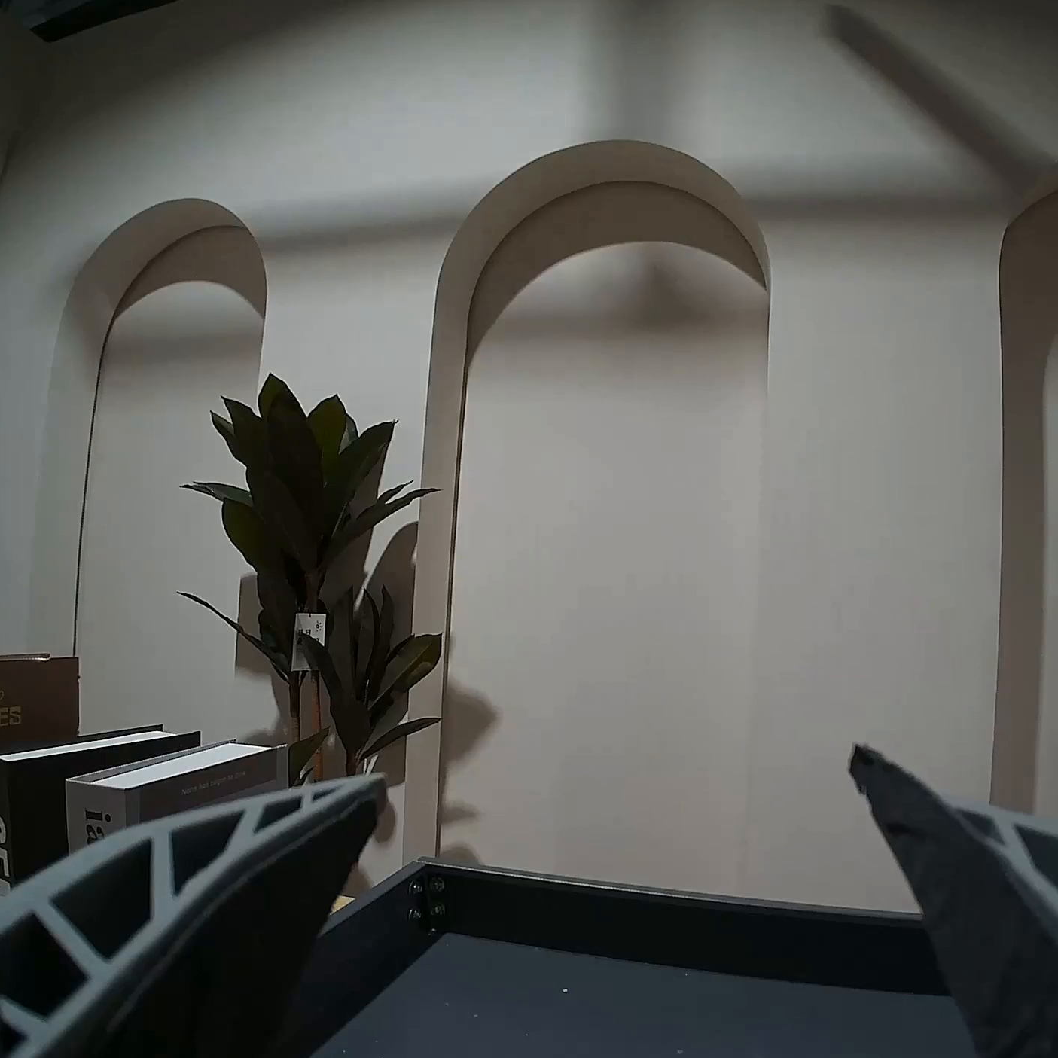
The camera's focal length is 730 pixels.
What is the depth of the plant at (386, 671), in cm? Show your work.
Physical size ≈ 26.5 cm
Edge pixels: (327, 691), (441, 653)
Size in the image = √((441 − 327)² + (691 − 653)²) = 120 px
Distance from the camera = focal length × physical size ÷ size in the image = 730 × 26.5 ÷ 120 = 161.2 cm
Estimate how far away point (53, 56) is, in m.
2.054
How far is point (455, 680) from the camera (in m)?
1.888
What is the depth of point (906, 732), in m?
1.485
